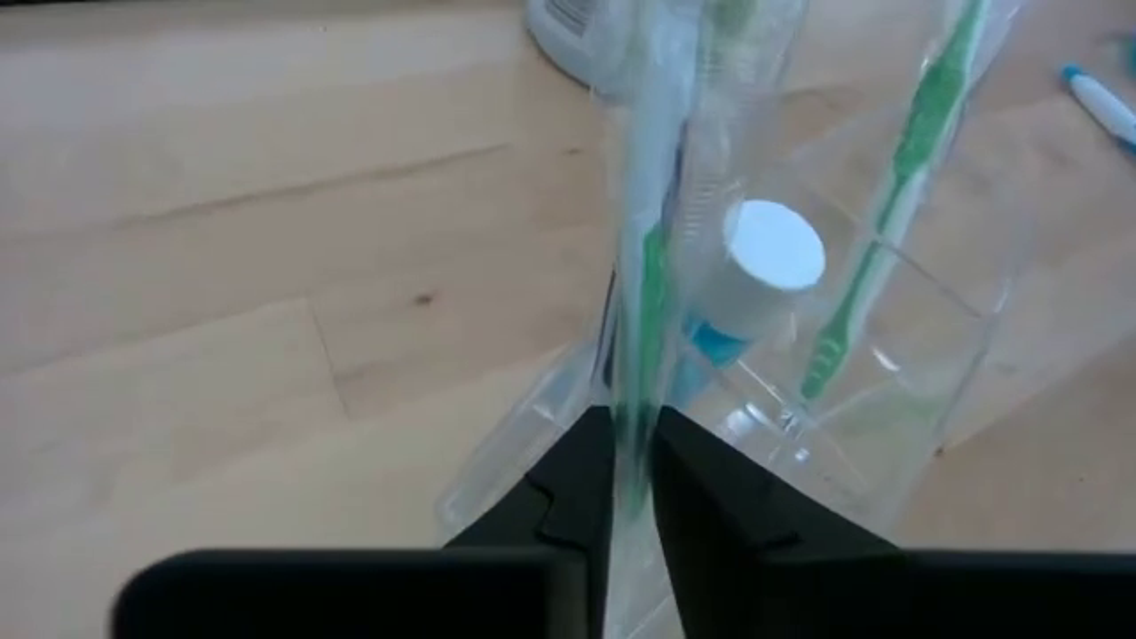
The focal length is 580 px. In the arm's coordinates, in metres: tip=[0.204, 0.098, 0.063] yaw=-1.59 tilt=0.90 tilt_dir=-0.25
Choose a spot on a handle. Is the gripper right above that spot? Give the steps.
Handle: pixel (634, 418)
Where the gripper would land: (537, 510)
Gap right in the picture ≈ -0.002 m
Gap up in the picture ≈ -0.002 m
Picture right, in the arm's axes = (cos(yaw), sin(yaw)) = (cos(-1.59), sin(-1.59)) = (-0.019, -1.000)
Picture up, in the arm's axes = (-sin(yaw), cos(yaw)) = (1.000, -0.019)
Move = gap right × picture right + gap up × picture up = -0.002 × (-0.019, -1.000) + (-0.002) × (1.000, -0.019) = (-0.002, 0.002) m
Goal = tip + move = (0.204, 0.098) + (-0.002, 0.002) = (0.202, 0.100) m
Length of the move = √((-0.002)² + 0.002²) = 0.003 m
Lined up (within 0.02 m)? 0.003 < 0.02, so yes
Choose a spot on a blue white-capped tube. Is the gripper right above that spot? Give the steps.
Blue white-capped tube: pixel (764, 267)
Where the gripper would land: (537, 510)
Gap right in the picture ≈ 0.022 m
Gap up in the picture ≈ 0.027 m
Picture right, in the arm's axes = (cos(yaw), sin(yaw)) = (cos(-1.59), sin(-1.59)) = (-0.019, -1.000)
Picture up, in the arm's axes = (-sin(yaw), cos(yaw)) = (1.000, -0.019)
Move = gap right × picture right + gap up × picture up = 0.022 × (-0.019, -1.000) + 0.027 × (1.000, -0.019) = (0.027, -0.023) m
Goal = tip + move = (0.204, 0.098) + (0.027, -0.023) = (0.231, 0.075) m
Length of the move = √(0.027² + (-0.023)²) = 0.035 m
Lined up (within 0.02 m)? 0.035 ≥ 0.02, so no
